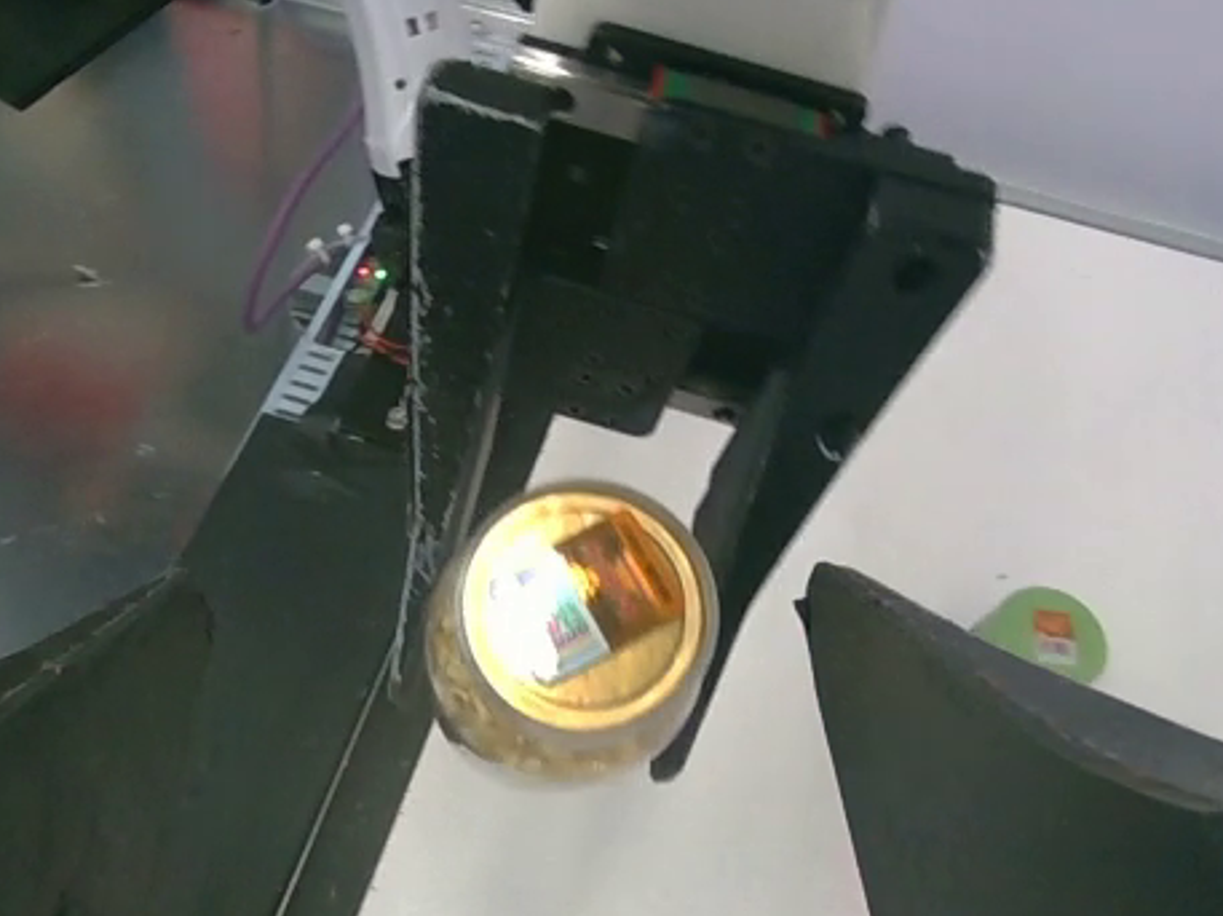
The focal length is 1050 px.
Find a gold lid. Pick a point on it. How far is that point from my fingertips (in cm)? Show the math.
Where the fingertips would meet: at (507, 597), depth ≈ 14.9 cm
Gold lid: at (587, 593), depth ≈ 15.0 cm
Forward = object depth - fingertip depth = 15.0 - 14.9 = 0.1 cm
Right of the fingertips ≈ 1.2 cm
Down from the fingertips ≈ -0.1 cm
Distance = sqrt(forward^2 + right^2 + down^2) = sqrt(0.1^2 + 1.2^2 + (-0.1)^2) = 1.2 cm
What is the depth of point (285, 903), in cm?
48.8
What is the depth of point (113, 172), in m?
0.712
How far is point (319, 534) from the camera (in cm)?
58.0
